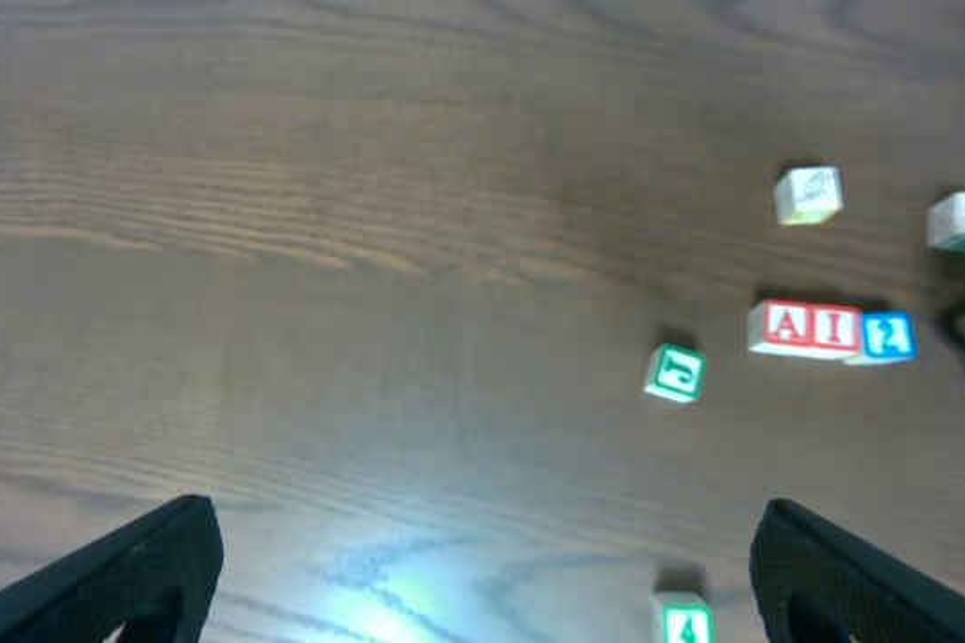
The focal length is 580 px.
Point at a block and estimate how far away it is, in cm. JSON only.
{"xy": [808, 188], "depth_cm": 39.7}
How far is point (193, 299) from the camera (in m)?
0.453
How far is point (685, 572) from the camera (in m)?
0.381
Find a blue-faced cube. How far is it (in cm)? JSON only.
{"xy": [889, 329], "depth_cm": 37.2}
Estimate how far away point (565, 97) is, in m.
0.461
